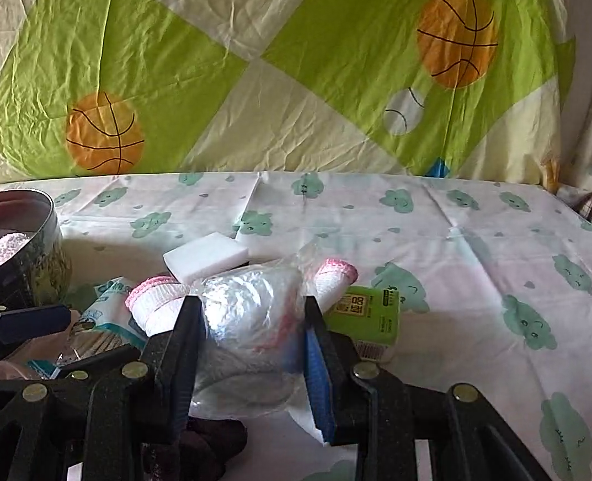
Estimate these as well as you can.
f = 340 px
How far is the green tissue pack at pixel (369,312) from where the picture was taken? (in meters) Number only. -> 0.204
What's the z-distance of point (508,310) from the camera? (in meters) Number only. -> 0.231
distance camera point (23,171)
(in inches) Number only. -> 18.8
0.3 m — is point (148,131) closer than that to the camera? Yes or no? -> no
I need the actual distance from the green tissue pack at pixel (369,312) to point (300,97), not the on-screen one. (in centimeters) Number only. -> 33.9
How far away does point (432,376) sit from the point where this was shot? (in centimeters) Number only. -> 18.9
